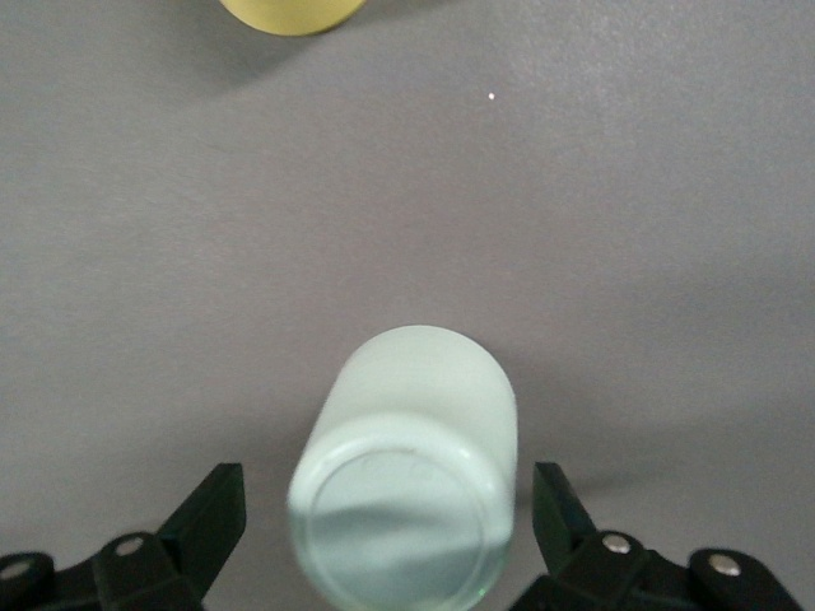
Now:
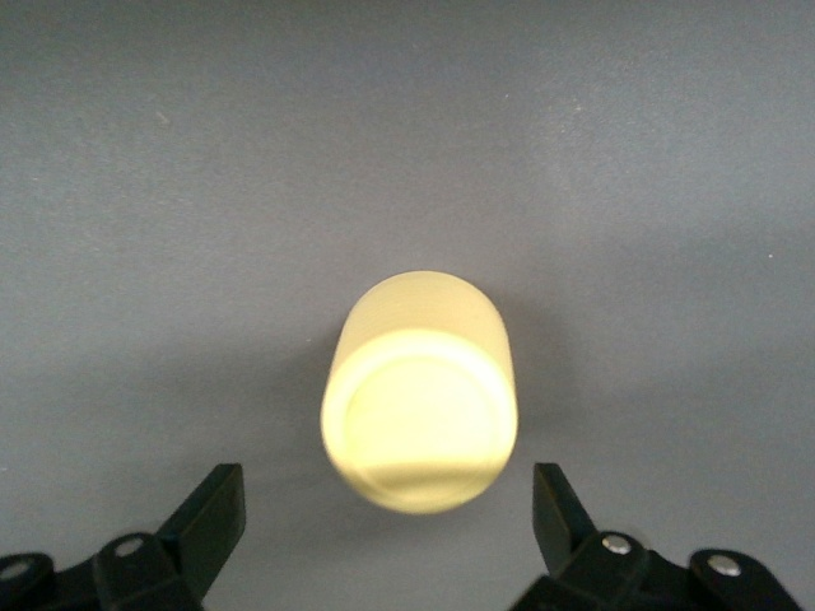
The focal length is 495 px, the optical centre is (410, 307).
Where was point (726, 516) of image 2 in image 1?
[706, 106]
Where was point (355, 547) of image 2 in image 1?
[244, 195]
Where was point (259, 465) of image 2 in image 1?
[126, 99]
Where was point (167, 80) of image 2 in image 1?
out of view
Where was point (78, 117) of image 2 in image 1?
out of view
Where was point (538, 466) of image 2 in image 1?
on the gripper
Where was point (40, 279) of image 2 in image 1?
out of view
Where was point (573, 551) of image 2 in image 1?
on the gripper
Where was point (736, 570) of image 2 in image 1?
on the gripper
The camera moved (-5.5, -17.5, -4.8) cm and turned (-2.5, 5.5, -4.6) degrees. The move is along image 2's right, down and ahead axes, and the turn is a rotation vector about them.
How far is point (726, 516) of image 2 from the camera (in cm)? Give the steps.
In image 1: (706, 106)
Lens distortion: small
With the camera's turn undone = (706, 106) rotated by (2.5, -5.5, 4.6) degrees = (664, 114)
Shift in y = 114 - 516 = -402 px
Pixels from centre = 114 - 307 = -193 px
Depth = (focal length * move down - pixels from centre * move ahead) / shift = (495 * (-17.5) - (-193) * (-4.8)) / (-402) = (-8662.5 - 926.4) / (-402) = -9588.9 / (-402) = 23.9 cm
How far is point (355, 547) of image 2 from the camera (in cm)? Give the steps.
In image 1: (244, 195)
Lens distortion: small
With the camera's turn undone = (244, 195) rotated by (2.5, -5.5, 4.6) degrees = (198, 152)
Shift in y = 152 - 547 = -395 px
Pixels from centre = 152 - 307 = -155 px
Depth = (focal length * move down - pixels from centre * move ahead) / shift = (495 * (-17.5) - (-155) * (-4.8)) / (-395) = (-8662.5 - 744) / (-395) = -9406.5 / (-395) = 23.8 cm
